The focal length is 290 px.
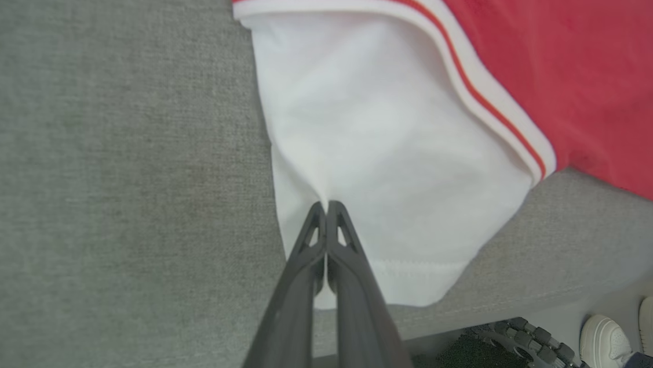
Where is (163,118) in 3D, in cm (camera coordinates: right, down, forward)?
(-5.2, -2.1, 8.8)

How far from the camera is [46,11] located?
0.08 m

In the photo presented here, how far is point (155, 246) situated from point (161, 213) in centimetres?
1.2

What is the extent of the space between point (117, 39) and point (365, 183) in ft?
0.31

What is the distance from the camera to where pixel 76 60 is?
0.261 ft

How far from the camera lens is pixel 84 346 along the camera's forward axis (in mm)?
94

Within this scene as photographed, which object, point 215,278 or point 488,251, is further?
point 488,251

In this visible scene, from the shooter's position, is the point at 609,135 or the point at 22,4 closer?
the point at 22,4

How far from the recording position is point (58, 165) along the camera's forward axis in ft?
0.27

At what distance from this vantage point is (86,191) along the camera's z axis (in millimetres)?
84

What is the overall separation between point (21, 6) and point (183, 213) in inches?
3.03

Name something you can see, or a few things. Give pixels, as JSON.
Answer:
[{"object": "white sleeve", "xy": [393, 130]}]

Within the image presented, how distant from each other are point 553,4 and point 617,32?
0.06 m

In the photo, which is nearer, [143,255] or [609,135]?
[143,255]

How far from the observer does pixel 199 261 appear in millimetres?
99

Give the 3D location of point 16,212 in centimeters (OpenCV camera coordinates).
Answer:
(-9.3, 0.9, 7.9)

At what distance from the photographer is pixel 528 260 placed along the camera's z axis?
15.2 cm

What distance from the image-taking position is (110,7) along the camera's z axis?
0.267 feet
